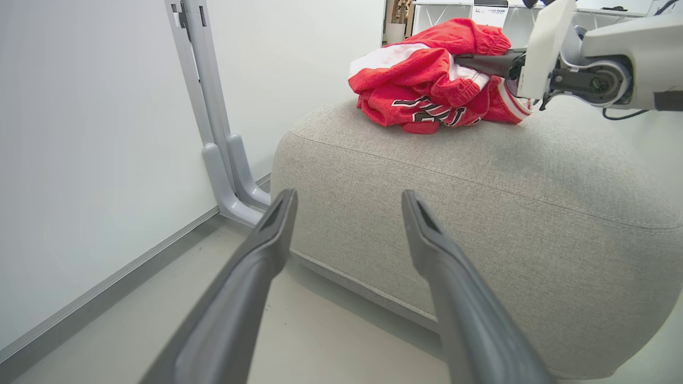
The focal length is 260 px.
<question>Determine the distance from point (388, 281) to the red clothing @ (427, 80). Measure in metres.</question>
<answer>0.268 m</answer>
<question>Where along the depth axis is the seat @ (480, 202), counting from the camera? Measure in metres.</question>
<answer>0.281 m</answer>
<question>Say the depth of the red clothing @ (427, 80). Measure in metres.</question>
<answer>0.298 m</answer>
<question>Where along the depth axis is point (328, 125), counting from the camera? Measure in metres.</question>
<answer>0.389 m</answer>
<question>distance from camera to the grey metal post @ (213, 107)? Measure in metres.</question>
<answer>0.545 m</answer>
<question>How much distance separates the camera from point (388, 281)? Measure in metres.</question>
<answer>0.369 m</answer>
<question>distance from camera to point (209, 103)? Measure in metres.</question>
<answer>0.538 m</answer>
